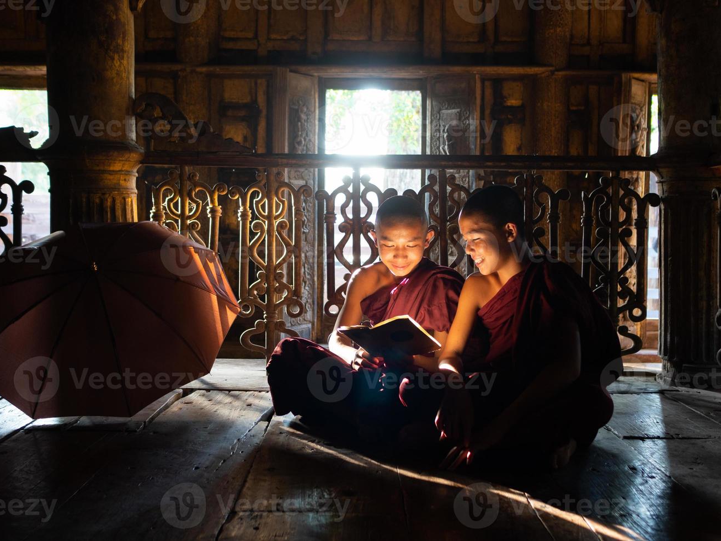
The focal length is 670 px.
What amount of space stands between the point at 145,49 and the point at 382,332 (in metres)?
6.73

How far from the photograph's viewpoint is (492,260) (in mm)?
2760

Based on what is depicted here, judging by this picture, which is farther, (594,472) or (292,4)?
(292,4)

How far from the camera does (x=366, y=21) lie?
26.6ft

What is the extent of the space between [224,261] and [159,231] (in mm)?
5278

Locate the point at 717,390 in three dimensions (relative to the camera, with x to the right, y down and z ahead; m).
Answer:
(1.98, 0.66, 3.70)

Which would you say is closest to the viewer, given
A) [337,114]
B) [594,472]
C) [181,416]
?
[594,472]

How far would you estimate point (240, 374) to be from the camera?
420 centimetres

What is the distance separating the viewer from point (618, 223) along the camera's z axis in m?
3.97

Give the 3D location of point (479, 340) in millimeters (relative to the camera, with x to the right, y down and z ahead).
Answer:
(507, 298, 2862)

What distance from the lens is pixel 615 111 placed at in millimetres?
7982

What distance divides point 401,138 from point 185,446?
12408mm

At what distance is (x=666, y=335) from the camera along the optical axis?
3.94 m

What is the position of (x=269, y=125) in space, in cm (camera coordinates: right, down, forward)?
(-109, -173, 802)

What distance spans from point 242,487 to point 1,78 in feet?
25.0

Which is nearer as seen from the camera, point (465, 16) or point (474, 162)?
point (474, 162)

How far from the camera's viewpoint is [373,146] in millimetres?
11678

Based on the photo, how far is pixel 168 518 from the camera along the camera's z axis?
2.04 m

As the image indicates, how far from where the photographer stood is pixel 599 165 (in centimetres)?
399

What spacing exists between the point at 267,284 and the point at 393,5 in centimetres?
527

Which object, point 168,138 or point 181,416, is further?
point 168,138

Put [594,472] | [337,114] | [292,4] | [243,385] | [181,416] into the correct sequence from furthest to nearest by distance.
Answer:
[337,114]
[292,4]
[243,385]
[181,416]
[594,472]

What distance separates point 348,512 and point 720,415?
6.85 feet
